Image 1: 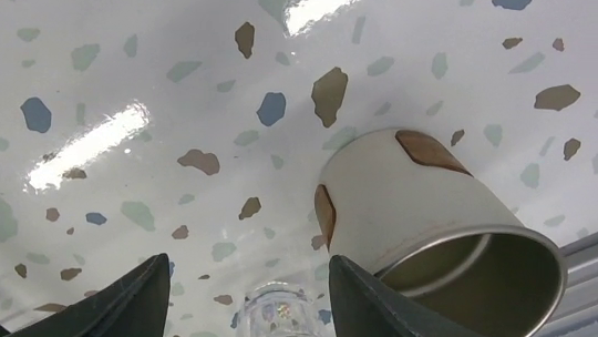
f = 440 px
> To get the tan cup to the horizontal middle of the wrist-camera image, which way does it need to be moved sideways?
Left
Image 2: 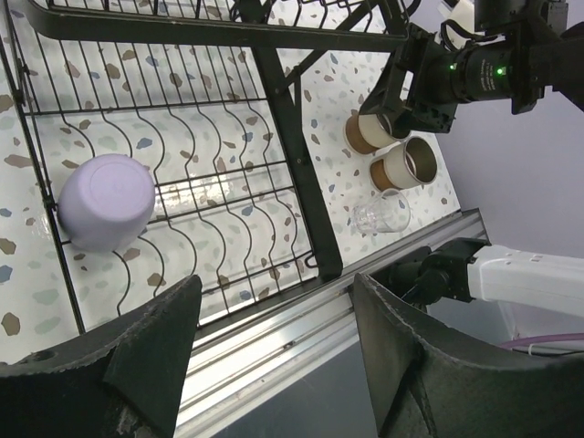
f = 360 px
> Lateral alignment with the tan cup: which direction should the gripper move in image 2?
Right
